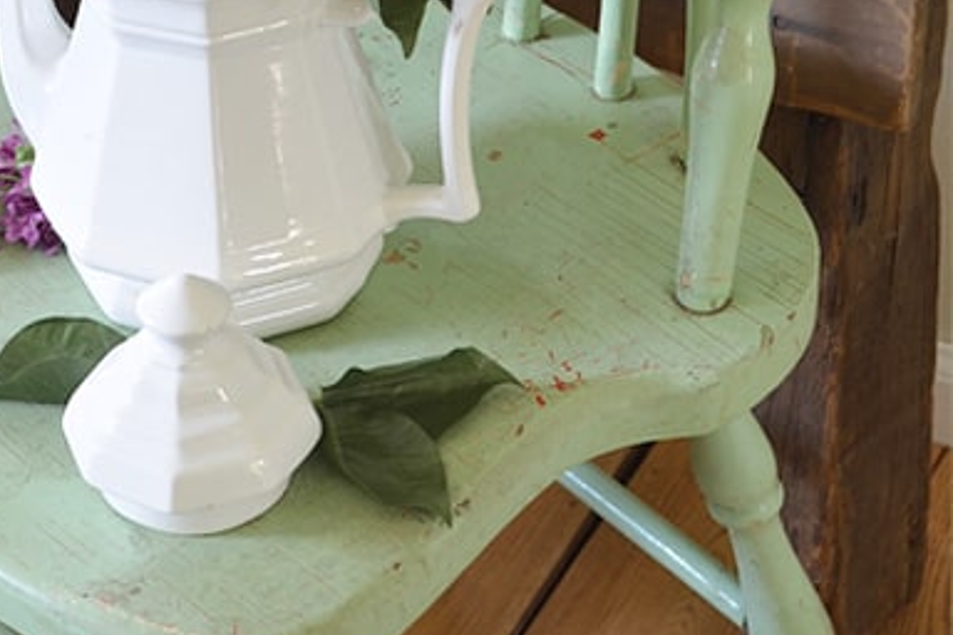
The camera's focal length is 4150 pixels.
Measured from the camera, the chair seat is 4.8 feet away.
